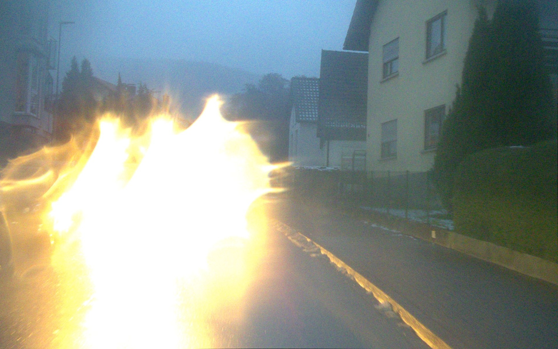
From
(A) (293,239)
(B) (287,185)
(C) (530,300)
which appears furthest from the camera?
(B) (287,185)

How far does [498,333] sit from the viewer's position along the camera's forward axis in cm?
875

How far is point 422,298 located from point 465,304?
1.72ft

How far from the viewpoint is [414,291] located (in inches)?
445

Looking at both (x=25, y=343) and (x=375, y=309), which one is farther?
(x=375, y=309)

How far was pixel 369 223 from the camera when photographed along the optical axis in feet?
80.5

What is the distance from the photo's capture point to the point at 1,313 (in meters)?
9.85

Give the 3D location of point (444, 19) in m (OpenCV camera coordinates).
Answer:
(5.13, -4.62, 30.58)

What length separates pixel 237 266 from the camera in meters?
14.7

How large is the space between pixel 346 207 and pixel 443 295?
741 inches

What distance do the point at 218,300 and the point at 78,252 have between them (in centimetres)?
584

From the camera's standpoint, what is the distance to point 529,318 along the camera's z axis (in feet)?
31.6

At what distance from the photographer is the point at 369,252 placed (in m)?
17.0

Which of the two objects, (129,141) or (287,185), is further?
(129,141)

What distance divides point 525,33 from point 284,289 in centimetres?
1219

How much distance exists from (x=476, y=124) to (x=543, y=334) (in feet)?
45.3

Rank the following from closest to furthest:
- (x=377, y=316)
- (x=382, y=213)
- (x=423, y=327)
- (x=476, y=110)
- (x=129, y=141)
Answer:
1. (x=423, y=327)
2. (x=377, y=316)
3. (x=476, y=110)
4. (x=382, y=213)
5. (x=129, y=141)

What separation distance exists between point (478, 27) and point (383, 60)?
927 cm

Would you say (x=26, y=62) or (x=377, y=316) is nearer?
(x=377, y=316)

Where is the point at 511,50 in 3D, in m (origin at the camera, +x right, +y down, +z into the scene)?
(5.18, -2.65, 22.05)

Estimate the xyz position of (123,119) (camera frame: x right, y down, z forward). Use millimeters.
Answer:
(-11332, -3802, 73354)

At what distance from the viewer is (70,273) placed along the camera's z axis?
43.6ft

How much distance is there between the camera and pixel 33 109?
127 ft
